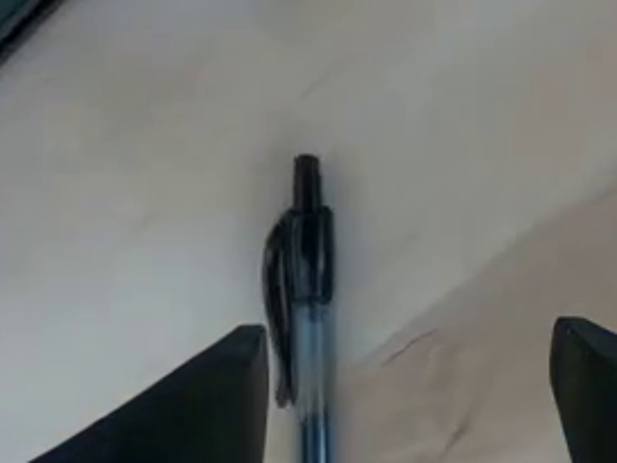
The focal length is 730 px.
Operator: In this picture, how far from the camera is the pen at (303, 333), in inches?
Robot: approx. 6.1in
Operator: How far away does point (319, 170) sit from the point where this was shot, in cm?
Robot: approx. 14.6cm
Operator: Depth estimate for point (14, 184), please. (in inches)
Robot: approx. 5.9in
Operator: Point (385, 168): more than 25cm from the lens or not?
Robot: no
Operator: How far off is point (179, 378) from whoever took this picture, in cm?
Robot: approx. 8.6cm
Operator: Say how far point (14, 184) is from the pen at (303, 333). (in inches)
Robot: approx. 2.6in
